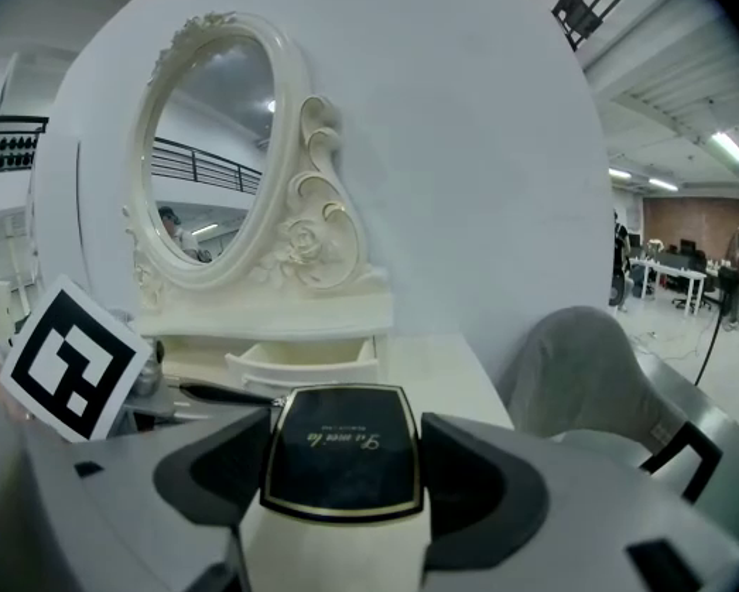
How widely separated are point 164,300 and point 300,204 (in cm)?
45.6

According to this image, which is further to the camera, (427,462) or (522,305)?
(522,305)

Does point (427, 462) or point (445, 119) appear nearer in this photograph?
point (427, 462)

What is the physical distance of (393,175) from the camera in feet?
1.071

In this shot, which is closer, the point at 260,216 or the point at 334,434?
the point at 334,434

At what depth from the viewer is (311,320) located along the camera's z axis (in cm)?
25.2

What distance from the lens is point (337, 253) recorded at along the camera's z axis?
32.9cm

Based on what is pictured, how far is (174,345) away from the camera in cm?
41.0

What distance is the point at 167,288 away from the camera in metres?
0.399

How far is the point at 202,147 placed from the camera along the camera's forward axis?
9.858 feet

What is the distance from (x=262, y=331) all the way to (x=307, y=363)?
68mm

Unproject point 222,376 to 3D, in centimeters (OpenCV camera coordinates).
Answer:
(-24.5, 13.5, 29.3)

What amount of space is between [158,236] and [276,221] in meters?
0.382

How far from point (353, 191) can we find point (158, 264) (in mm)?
488

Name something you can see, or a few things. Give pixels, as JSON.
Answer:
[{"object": "grey chair", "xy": [584, 369]}, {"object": "drawer", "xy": [301, 363]}]

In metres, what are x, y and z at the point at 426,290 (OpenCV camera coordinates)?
(0.096, -0.010, 0.361)

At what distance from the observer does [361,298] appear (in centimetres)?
32.7

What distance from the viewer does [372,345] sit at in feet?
0.760
